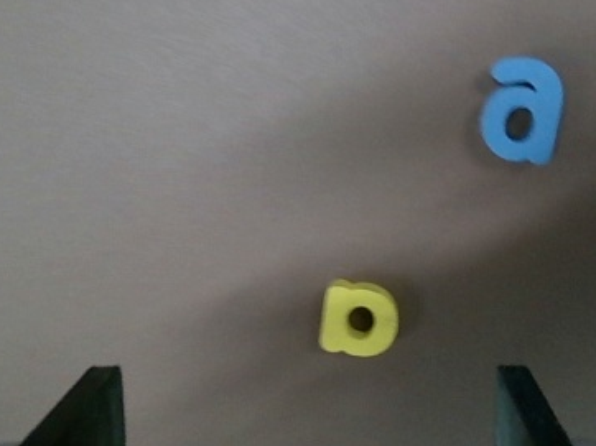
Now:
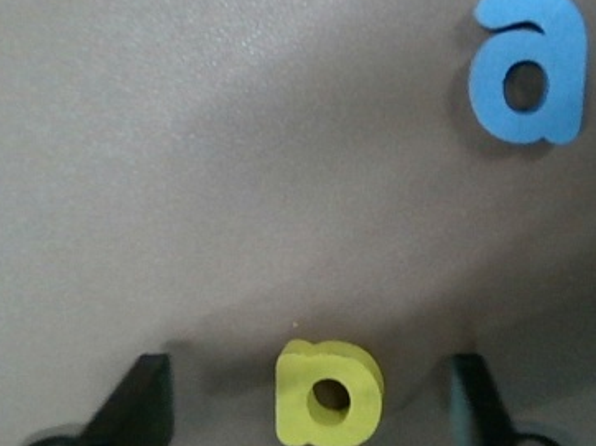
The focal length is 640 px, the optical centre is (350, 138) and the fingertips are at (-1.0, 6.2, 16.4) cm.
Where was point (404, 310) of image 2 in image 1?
[419, 264]
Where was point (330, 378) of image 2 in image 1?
[363, 306]
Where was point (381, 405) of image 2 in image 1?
[397, 328]
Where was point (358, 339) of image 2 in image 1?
[383, 281]
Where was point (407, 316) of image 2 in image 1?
[421, 268]
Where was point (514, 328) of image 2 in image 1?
[494, 282]
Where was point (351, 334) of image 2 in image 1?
[379, 277]
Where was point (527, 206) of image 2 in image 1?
[511, 203]
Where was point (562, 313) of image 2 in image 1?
[527, 275]
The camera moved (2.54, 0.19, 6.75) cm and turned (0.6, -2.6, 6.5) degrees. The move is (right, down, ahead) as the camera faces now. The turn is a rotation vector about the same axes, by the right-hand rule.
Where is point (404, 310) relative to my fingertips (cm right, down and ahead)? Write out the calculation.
Same point in image 1: (419, 264)
Lens distortion: small
Without the rotation = (419, 264) rotated by (-0.6, 2.6, -6.5) degrees = (463, 261)
Parallax in x = 463 - 404 = 59 px
Pixels from centre = 463 - 350 = 113 px
Depth = (focal length × move right - pixels from centre × move ahead) / parallax = (640 × 2.54 - 113 × 6.75) / 59 = (1625.6 - 762.75) / 59 = 862.85 / 59 = 14.6 cm
Right of the camera = (x - centre x) × depth / focal length = (404 - 350) × 14.6 / 640 = 1.2 cm
Down from the camera = (y - centre y) × depth / focal length = (310 - 138) × 14.6 / 640 = 3.9 cm
Offset = (right, down, depth) - fingertips = (1.2, 3.9, 14.6) - (-1.0, 6.2, 16.4) = (2.2, -2.3, -1.8) cm
Between the fingers? no
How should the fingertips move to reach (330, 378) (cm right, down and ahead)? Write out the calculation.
Same point in image 1: (363, 306)
Lens distortion: small
Without the rotation = (363, 306) rotated by (-0.6, 2.6, -6.5) degrees = (412, 309)
Parallax in x = 412 - 330 = 82 px
Pixels from centre = 412 - 350 = 62 px
Depth = (focal length × move right - pixels from centre × move ahead) / parallax = (640 × 2.54 - 62 × 6.75) / 82 = (1625.6 - 418.5) / 82 = 1207.1 / 82 = 14.7 cm
Right of the camera = (x - centre x) × depth / focal length = (330 - 350) × 14.7 / 640 = -0.5 cm
Down from the camera = (y - centre y) × depth / focal length = (378 - 138) × 14.7 / 640 = 5.5 cm
Offset = (right, down, depth) - fingertips = (-0.5, 5.5, 14.7) - (-1.0, 6.2, 16.4) = (0.5, -0.7, -1.7) cm
Between the fingers? yes
